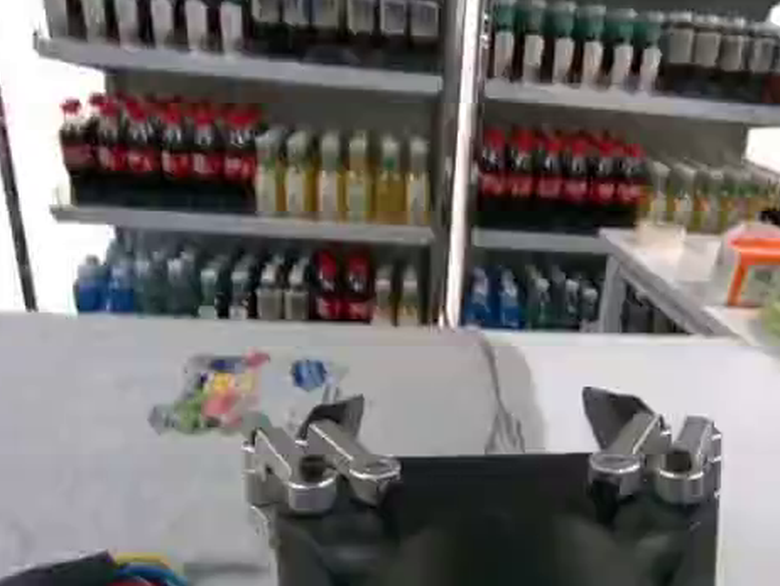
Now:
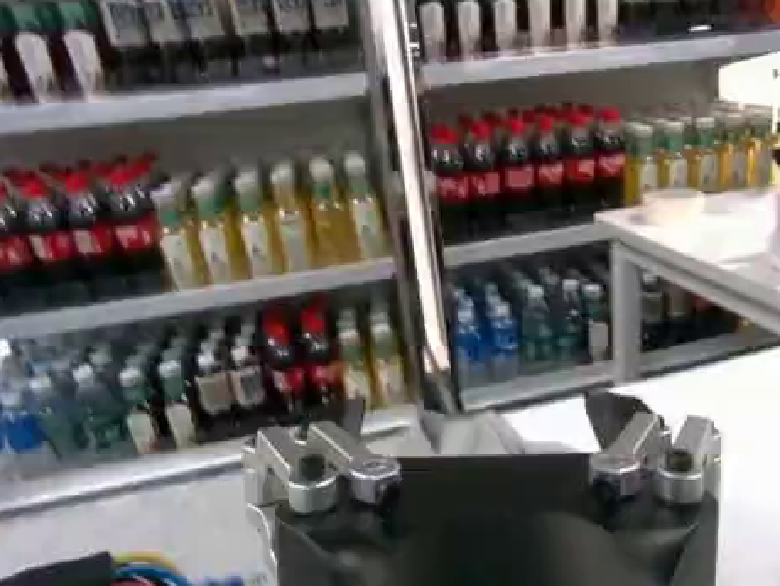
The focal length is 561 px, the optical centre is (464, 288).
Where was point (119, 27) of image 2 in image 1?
[261, 7]
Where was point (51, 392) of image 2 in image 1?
[149, 274]
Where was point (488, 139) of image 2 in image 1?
[529, 149]
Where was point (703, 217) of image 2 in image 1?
[679, 248]
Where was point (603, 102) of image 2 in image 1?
[634, 139]
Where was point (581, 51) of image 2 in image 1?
[621, 94]
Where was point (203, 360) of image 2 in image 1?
[266, 277]
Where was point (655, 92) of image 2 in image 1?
[686, 139]
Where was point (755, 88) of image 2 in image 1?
[778, 153]
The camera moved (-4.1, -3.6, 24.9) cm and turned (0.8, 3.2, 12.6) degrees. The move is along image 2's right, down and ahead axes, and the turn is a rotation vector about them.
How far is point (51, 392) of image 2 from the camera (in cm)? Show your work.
Same point in image 1: (149, 274)
Lens distortion: small
Without the rotation = (149, 274) rotated by (-0.8, -3.2, -12.6) degrees = (112, 356)
Parallax in x = 112 - 51 = 61 px
Pixels from centre = 112 - 464 = -352 px
Depth = (focal length * move right - pixels from centre * move ahead) / parallax = (561 * (-4.1) - (-352) * 24.9) / 61 = (-2300.1 - (-8764.8)) / 61 = 6464.7 / 61 = 106.0 cm
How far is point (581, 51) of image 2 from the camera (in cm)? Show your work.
Same point in image 1: (621, 94)
Lens distortion: small
Without the rotation = (621, 94) rotated by (-0.8, -3.2, -12.6) degrees = (543, 79)
Parallax in x = 543 - 581 = -38 px
Pixels from centre = 543 - 464 = 79 px
Depth = (focal length * move right - pixels from centre * move ahead) / parallax = (561 * (-4.1) - 79 * 24.9) / (-38) = (-2300.1 - 1967.1) / (-38) = -4267.2 / (-38) = 112.3 cm
